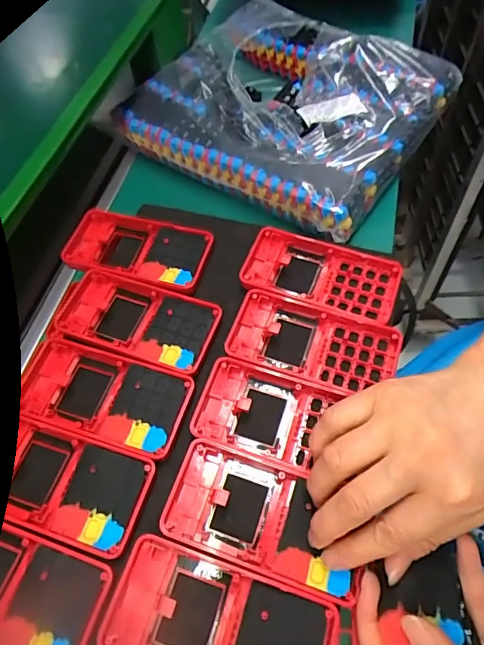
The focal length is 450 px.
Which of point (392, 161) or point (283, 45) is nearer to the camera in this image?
point (392, 161)

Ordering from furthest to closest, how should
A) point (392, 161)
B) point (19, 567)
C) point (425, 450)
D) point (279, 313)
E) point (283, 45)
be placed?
point (283, 45), point (392, 161), point (279, 313), point (19, 567), point (425, 450)

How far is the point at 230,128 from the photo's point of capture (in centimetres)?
46.9

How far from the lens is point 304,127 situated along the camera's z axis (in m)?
0.465

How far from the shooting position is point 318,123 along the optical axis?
18.12 inches

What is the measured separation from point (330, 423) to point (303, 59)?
0.490 m

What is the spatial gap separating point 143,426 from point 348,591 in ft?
0.529

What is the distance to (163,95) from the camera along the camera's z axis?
1.713 ft

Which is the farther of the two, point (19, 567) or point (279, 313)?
point (279, 313)

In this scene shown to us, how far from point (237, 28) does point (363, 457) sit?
0.582 m

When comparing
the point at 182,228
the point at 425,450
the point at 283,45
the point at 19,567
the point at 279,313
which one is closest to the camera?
the point at 425,450

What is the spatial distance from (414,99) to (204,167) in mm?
236

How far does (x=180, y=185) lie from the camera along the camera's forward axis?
512 mm

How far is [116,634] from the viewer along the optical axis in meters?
0.250

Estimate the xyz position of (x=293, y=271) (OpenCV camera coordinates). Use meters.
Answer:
(0.044, -0.043, 0.381)

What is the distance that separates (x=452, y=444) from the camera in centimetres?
21.9

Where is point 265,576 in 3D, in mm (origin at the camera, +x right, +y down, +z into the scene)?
(14, 146, 257)

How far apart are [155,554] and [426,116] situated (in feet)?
1.565

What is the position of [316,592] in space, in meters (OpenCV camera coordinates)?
(0.042, 0.152, 0.252)

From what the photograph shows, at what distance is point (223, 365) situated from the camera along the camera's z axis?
325 millimetres

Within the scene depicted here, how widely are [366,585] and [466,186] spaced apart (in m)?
0.704

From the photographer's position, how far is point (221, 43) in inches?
22.27
